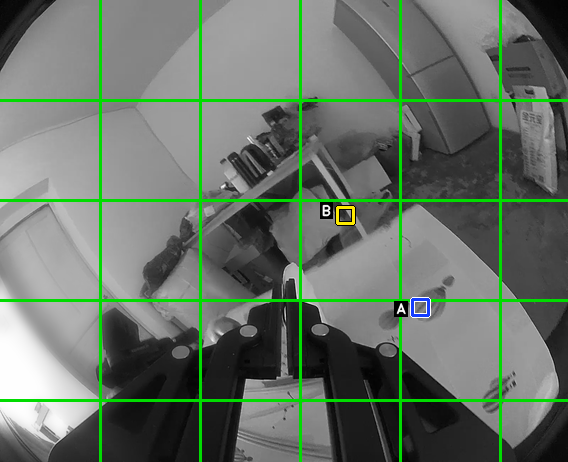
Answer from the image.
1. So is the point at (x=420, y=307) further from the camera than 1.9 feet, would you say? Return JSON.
{"value": false}
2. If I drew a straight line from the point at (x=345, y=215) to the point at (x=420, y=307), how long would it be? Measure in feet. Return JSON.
{"value_ft": 4.7}
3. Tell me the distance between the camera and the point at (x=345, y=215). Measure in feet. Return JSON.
{"value_ft": 5.5}
